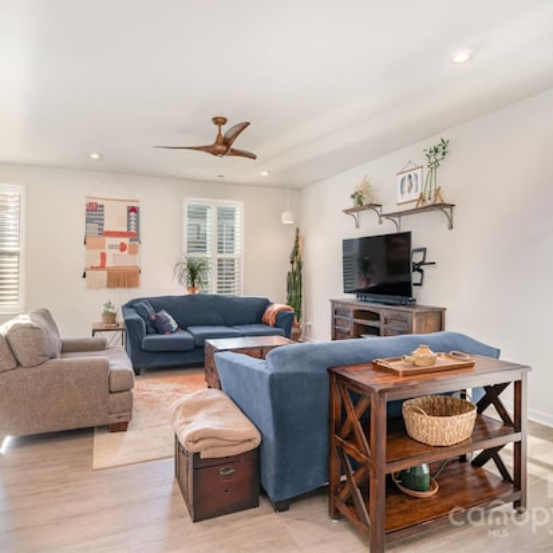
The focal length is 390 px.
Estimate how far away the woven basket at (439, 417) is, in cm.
192.7
